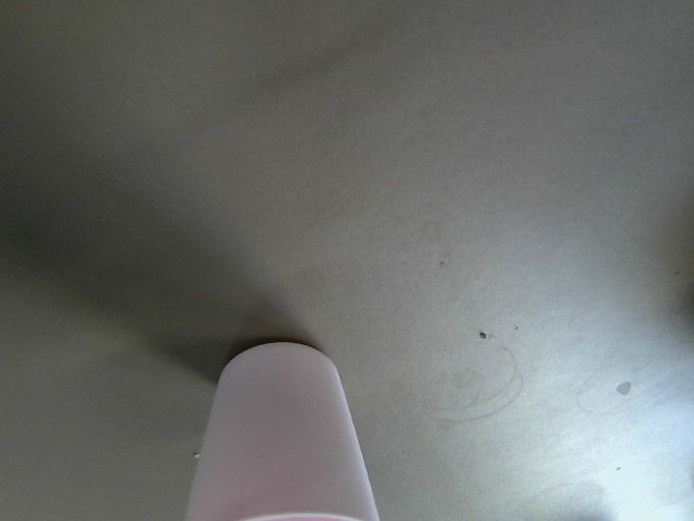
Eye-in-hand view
The 3D distance between the surface at x=435, y=383 and the surface at x=457, y=124 comes to 14.9 cm.
For the surface at x=356, y=335 versus the surface at x=457, y=124, the deeper object is the surface at x=356, y=335.
The camera is separated from the surface at x=575, y=66 by 16.2 cm.
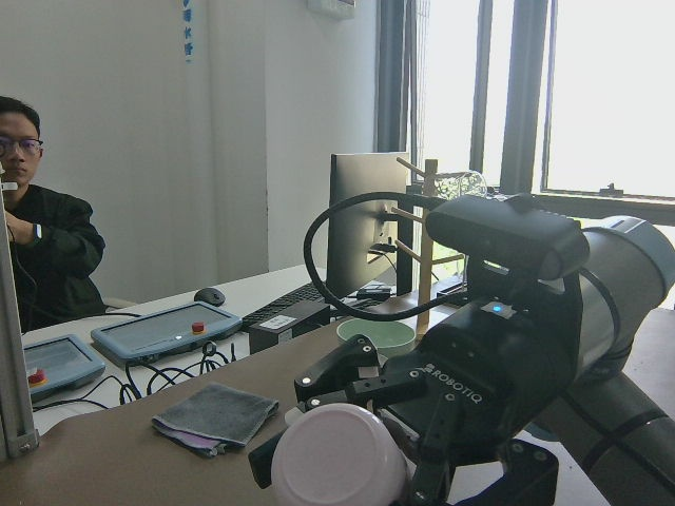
The 3D distance between the surface at x=517, y=185 and the surface at x=347, y=422 comes to 284.5 cm.
For the surface at x=587, y=251 versus the surface at x=243, y=169, the deeper object is the surface at x=243, y=169.
The camera is separated from the surface at x=517, y=185 by 282.9 cm.
